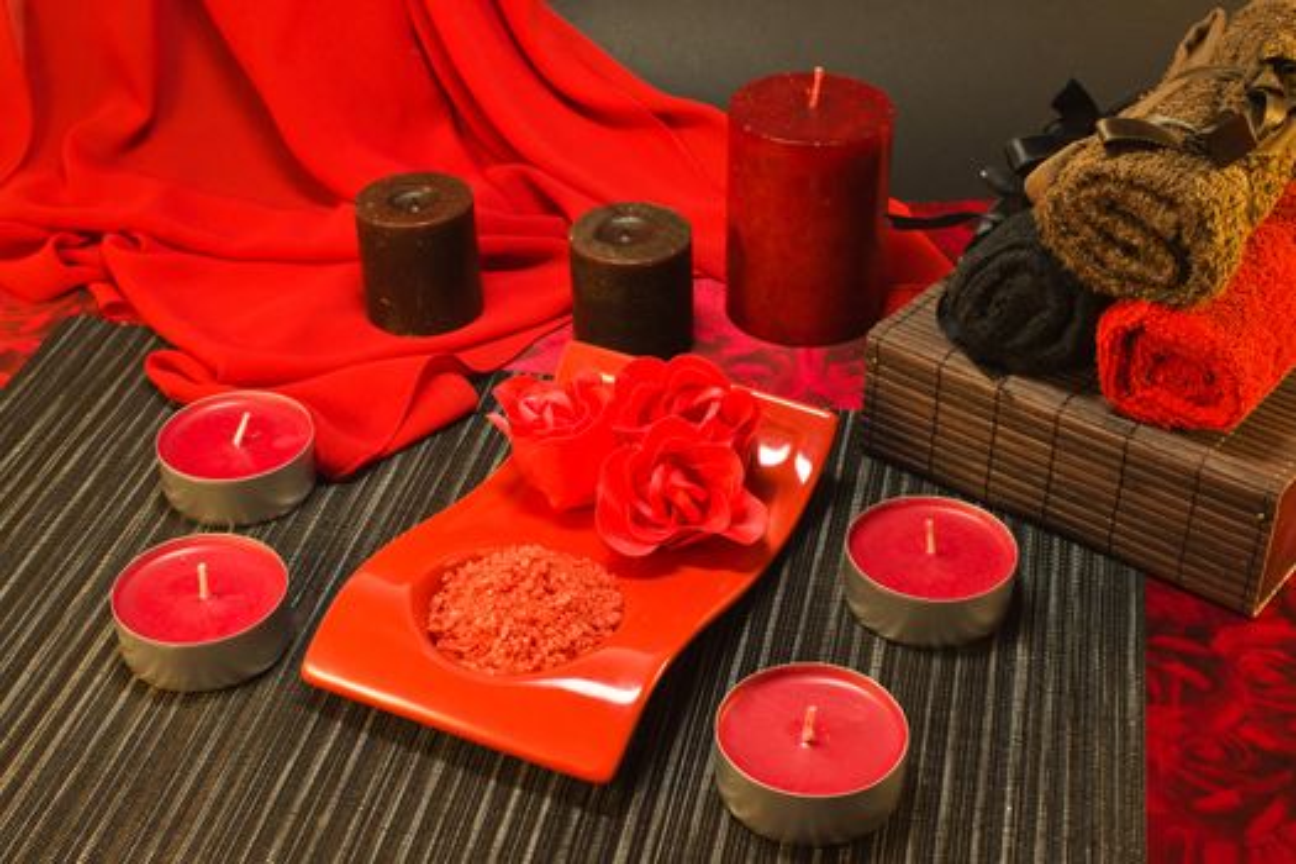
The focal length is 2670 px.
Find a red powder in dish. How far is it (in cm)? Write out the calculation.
Position in the image: (522, 610)
Opposite edges: (428, 620), (620, 598)
Apparent span = √((620 - 428)² + (620 - 598)²) = 193 px
Physical span ≈ 6.6 cm
Depth = focal length · physical span / apparent span = 2670 · 6.6 / 193 = 91.3 cm
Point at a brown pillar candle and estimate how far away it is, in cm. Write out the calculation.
Position in the image: (418, 253)
Opposite edges: (408, 174), (430, 334)
Apparent span = √((430 - 408)² + (334 - 174)²) = 162 px
Physical span ≈ 6.6 cm
Depth = focal length · physical span / apparent span = 2670 · 6.6 / 162 = 108.8 cm
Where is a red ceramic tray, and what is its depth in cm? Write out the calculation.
Position in the image: (588, 685)
Opposite edges: (341, 694), (825, 457)
Apparent span = √((825 - 341)² + (694 - 457)²) = 539 px
Physical span ≈ 18.2 cm
Depth = focal length · physical span / apparent span = 2670 · 18.2 / 539 = 90.2 cm
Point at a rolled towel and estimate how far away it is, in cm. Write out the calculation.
Position in the image: (1018, 304)
Opposite edges: (961, 260), (1092, 364)
Apparent span = √((1092 - 961)² + (364 - 260)²) = 167 px
Physical span ≈ 6.0 cm
Depth = focal length · physical span / apparent span = 2670 · 6.0 / 167 = 95.9 cm
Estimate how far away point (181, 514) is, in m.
0.998
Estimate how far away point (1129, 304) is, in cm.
91.8
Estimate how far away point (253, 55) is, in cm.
118.6
